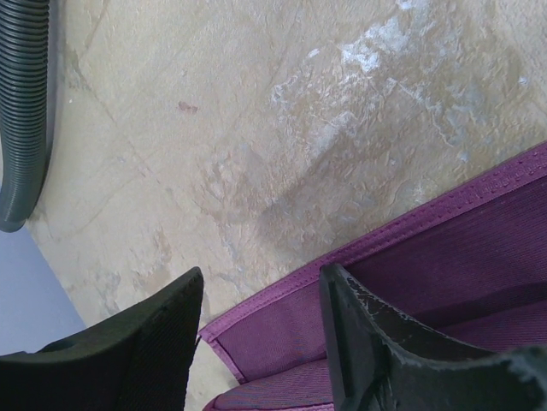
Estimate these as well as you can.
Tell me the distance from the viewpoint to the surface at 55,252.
0.336 metres
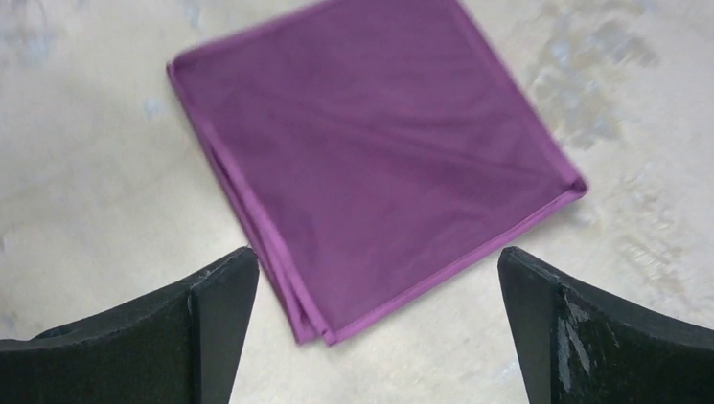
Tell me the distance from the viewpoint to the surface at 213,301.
0.112 metres
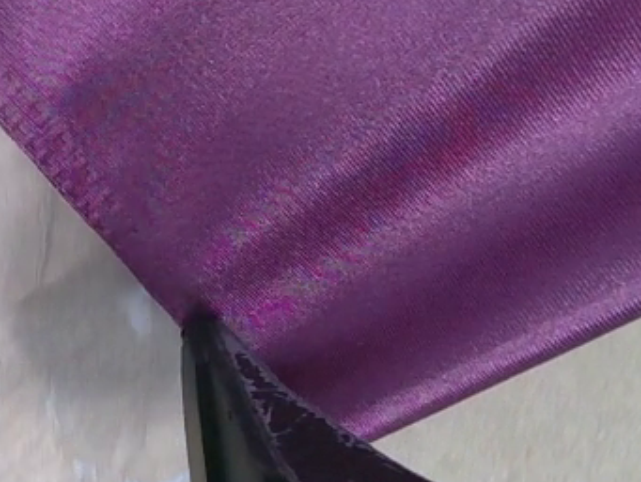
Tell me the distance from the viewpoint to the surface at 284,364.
0.153 metres
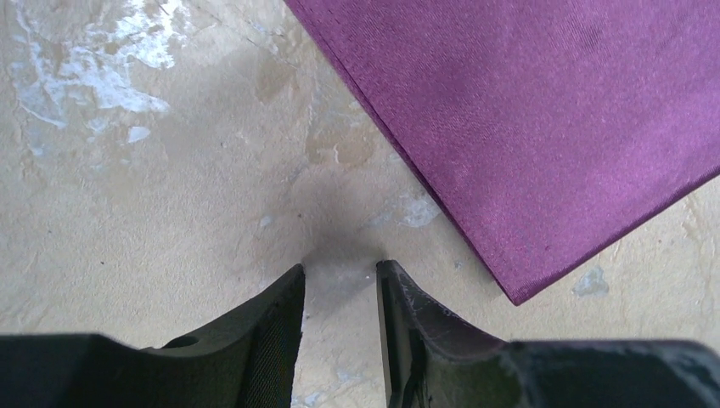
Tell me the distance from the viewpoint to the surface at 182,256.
0.143 metres
